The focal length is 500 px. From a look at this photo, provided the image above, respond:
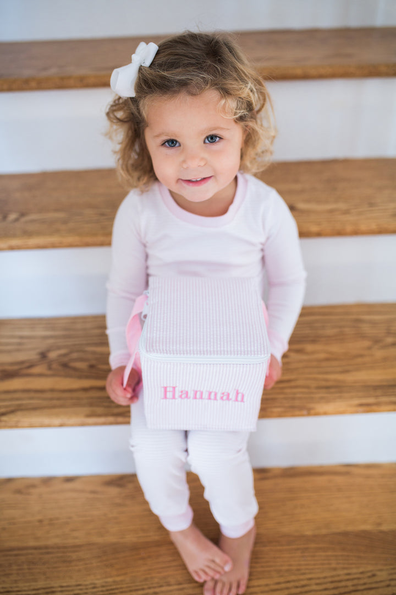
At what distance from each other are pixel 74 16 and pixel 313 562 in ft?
4.48

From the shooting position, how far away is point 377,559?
906 millimetres

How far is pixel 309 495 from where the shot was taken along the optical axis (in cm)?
102

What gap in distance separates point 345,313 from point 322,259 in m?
0.14

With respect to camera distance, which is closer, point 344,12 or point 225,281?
point 225,281

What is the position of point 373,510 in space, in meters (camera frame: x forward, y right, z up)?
(0.99, 0.35, -0.42)

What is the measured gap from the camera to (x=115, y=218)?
0.92 m

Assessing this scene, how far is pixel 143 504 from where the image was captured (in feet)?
3.34

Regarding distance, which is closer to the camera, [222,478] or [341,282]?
[222,478]

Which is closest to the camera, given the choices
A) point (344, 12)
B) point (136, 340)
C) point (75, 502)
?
point (136, 340)

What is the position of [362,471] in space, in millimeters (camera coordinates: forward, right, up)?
(1055, 349, -369)

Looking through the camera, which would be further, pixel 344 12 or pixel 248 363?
pixel 344 12

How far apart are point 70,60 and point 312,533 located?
1.13m

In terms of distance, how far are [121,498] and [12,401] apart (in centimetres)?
31

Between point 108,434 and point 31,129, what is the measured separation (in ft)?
2.23

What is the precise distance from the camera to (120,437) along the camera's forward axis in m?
0.99

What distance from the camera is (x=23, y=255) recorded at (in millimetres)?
1042

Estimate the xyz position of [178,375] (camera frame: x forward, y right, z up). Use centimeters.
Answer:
(69, -3, -11)

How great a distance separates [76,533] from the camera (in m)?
0.97

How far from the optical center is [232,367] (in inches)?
26.8

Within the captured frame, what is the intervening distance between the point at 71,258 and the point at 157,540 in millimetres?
591

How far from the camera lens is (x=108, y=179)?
3.71 feet

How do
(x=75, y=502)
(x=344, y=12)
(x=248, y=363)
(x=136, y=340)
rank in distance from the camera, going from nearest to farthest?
1. (x=248, y=363)
2. (x=136, y=340)
3. (x=75, y=502)
4. (x=344, y=12)
